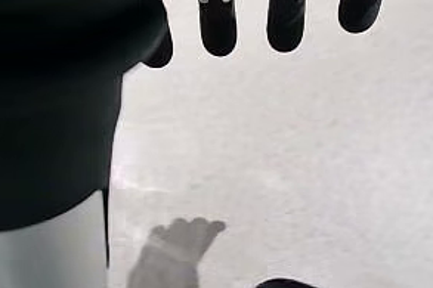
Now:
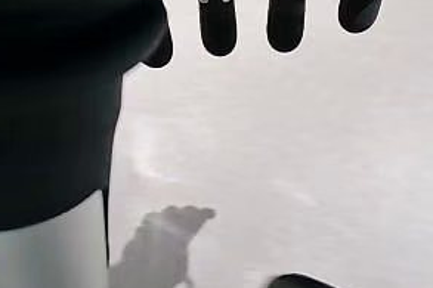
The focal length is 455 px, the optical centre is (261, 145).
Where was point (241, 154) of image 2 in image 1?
[225, 157]
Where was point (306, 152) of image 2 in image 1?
[292, 151]
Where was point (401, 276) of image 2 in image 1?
[397, 276]
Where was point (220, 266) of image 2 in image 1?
[208, 275]
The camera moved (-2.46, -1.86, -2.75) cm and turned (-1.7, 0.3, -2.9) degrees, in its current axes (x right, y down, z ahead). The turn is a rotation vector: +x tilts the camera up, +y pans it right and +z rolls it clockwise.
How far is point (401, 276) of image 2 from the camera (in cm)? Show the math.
In image 1: (397, 276)
Lens distortion: small
With the camera's turn undone = (397, 276) rotated by (1.7, -0.3, 2.9) degrees = (387, 268)
Parallax in x = 387 - 401 = -14 px
Pixels from centre = 387 - 261 = 126 px
Depth = (focal length * move right - pixels from centre * move ahead) / parallax = (455 * (-2.46) - 126 * (-2.75)) / (-14) = (-1119.3 - (-346.5)) / (-14) = -772.8 / (-14) = 55.2 cm
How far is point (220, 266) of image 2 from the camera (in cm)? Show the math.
In image 1: (208, 275)
Lens distortion: small
With the camera's turn undone = (208, 275) rotated by (1.7, -0.3, 2.9) degrees = (200, 258)
Parallax in x = 200 - 220 = -20 px
Pixels from centre = 200 - 261 = -61 px
Depth = (focal length * move right - pixels from centre * move ahead) / parallax = (455 * (-2.46) - (-61) * (-2.75)) / (-20) = (-1119.3 - 167.75) / (-20) = -1287.05 / (-20) = 64.4 cm
